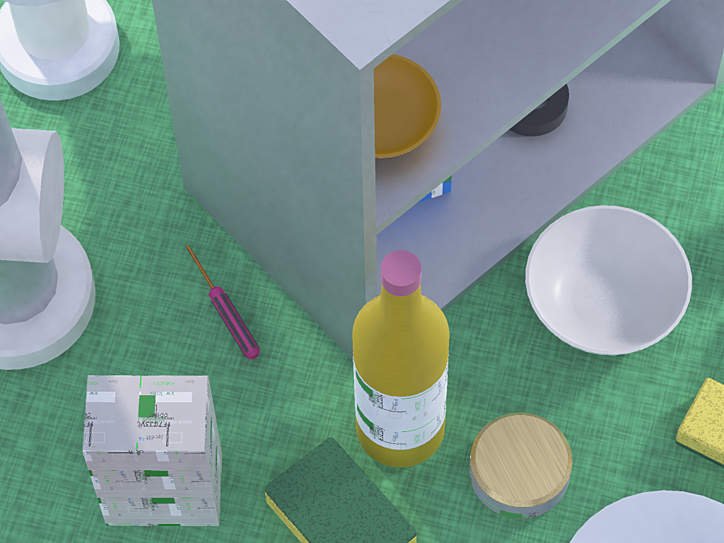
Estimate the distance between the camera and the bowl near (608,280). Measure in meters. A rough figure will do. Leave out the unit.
2.0
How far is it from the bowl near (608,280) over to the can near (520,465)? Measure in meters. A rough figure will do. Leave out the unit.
0.2
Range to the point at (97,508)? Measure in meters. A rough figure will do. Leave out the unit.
2.0
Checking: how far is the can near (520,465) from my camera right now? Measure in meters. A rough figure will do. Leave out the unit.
1.9
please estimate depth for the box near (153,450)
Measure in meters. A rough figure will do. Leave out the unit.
1.8
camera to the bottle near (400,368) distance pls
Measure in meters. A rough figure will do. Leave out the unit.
1.8
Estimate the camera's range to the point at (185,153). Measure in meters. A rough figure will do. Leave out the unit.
2.0
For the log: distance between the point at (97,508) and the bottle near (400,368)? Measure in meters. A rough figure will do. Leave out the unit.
0.3
